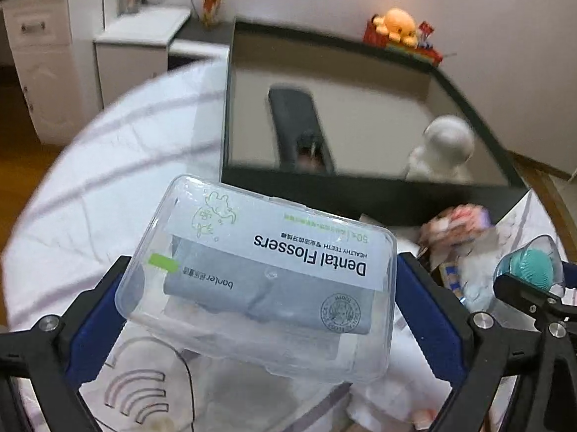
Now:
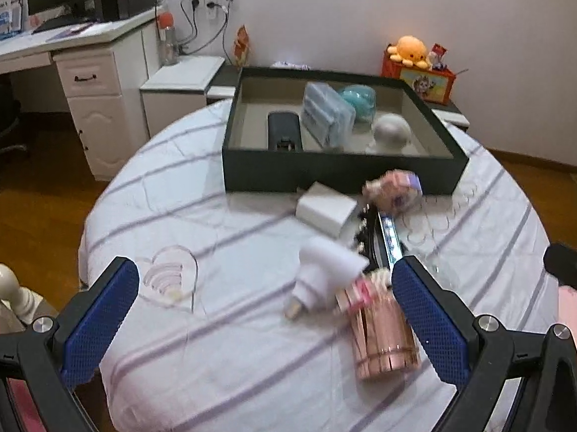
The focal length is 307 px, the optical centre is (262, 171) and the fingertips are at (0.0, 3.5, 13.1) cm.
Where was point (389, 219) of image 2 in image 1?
[454, 273]
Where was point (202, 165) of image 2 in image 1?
[176, 172]
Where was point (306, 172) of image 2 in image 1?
[349, 201]
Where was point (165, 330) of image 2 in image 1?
out of view
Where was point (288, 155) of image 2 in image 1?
[327, 179]
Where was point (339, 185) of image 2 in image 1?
[389, 218]
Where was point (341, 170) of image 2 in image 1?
[391, 199]
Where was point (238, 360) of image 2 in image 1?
out of view
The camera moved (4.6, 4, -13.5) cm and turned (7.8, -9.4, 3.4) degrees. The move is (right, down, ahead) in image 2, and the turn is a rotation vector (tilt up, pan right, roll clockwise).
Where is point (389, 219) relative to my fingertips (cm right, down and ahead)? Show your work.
Match in image 1: (454, 273)
Lens distortion: too large to triangulate
Depth by eye ≈ 27.8 cm
Right of the camera ≈ 12.4 cm
Down from the camera ≈ 4.8 cm
From the fingertips = (right, down, depth) - fingertips = (12.4, 4.8, 27.8) - (0.0, 3.5, 13.1) = (12.4, 1.3, 14.7) cm
Between the fingers? no
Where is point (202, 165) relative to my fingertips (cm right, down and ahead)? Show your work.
Match in image 1: (176, 172)
Lens distortion: small
Corrected for the turn = (176, 172) rotated by (-7.8, 9.4, -3.4) degrees = (229, 217)
Shift in y = 217 - 165 = 52 px
Pixels from centre = 217 - 171 = 46 px
Depth = (focal length · move down - pixels from centre · move ahead) / shift = (307 · 4 - 46 · (-13.5)) / 52 = (1228 - (-621)) / 52 = 1849 / 52 = 35.6 cm
Right of the camera ≈ -7.1 cm
Down from the camera ≈ -0.6 cm
From the fingertips = (right, down, depth) - fingertips = (-7.1, -0.6, 35.6) - (0.0, 3.5, 13.1) = (-7.1, -4.1, 22.5) cm
Between the fingers? no
